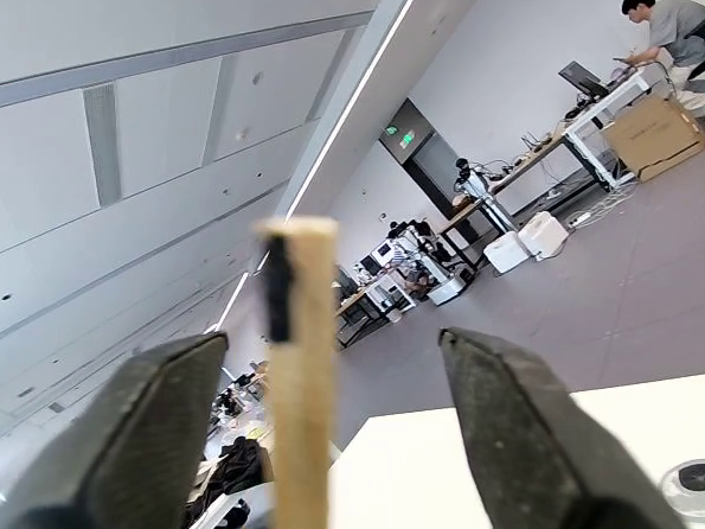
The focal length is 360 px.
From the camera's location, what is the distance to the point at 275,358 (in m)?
0.08

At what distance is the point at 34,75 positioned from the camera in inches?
64.40

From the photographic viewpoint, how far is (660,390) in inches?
13.41

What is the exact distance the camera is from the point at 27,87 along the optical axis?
5.389 ft

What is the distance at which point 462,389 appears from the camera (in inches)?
3.32

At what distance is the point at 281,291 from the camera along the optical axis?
75mm

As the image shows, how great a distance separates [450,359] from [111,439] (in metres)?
0.07

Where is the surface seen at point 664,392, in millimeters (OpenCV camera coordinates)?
(298, 122, 337)

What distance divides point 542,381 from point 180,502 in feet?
0.24

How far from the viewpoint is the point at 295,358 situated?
3.02 inches

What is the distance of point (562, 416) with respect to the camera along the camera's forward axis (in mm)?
60

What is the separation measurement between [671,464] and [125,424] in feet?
1.27

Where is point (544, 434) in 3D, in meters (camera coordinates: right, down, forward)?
(0.032, 0.028, 0.058)

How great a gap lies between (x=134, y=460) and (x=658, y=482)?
0.38 m

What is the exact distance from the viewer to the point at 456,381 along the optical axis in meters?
0.09

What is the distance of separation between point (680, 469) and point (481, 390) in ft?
1.07

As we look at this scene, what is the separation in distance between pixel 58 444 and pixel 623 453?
8.8cm

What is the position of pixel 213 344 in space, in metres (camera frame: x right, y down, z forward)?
(-0.035, 0.020, 0.090)
